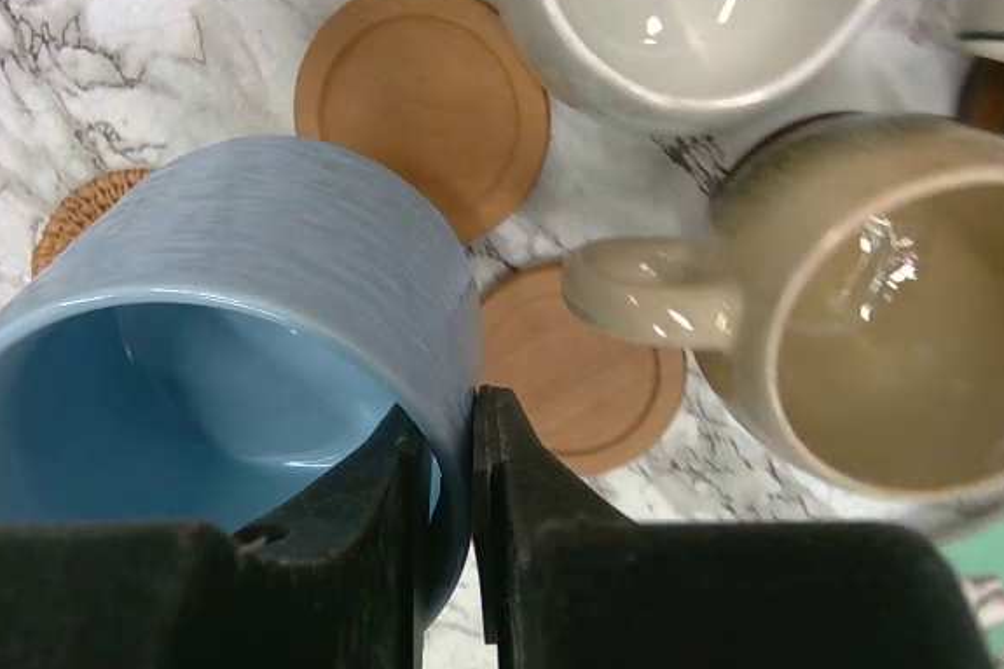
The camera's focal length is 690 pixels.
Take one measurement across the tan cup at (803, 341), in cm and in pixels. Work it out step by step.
Real span ≈ 9.2 cm
Edges: (803, 128), (803, 468)
Span in the image = 468 - 128 = 340 px
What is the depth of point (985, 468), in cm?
17.3
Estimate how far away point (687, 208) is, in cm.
24.8
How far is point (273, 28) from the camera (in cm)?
23.9
